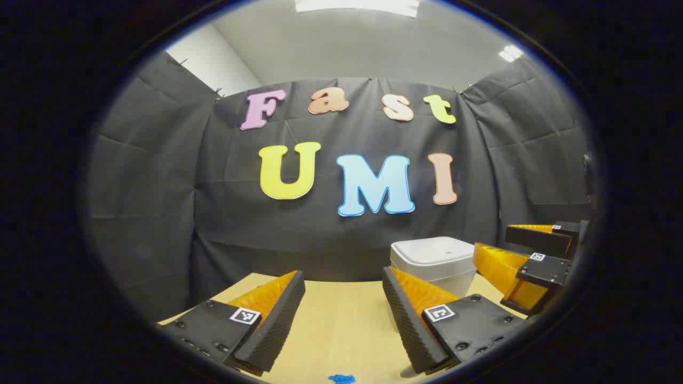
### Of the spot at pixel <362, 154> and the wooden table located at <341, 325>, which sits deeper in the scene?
It's the spot at pixel <362, 154>.

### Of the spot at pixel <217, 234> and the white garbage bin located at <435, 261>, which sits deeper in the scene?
It's the spot at pixel <217, 234>.

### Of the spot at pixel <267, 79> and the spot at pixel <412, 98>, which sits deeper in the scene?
It's the spot at pixel <267, 79>.

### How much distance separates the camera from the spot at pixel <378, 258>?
Roughly 0.887 m.

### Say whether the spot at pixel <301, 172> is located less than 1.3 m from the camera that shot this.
Yes.

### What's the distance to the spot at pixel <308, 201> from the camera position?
Roughly 0.938 m from the viewpoint.

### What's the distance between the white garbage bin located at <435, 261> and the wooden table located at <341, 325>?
Around 0.418 m, point to point.

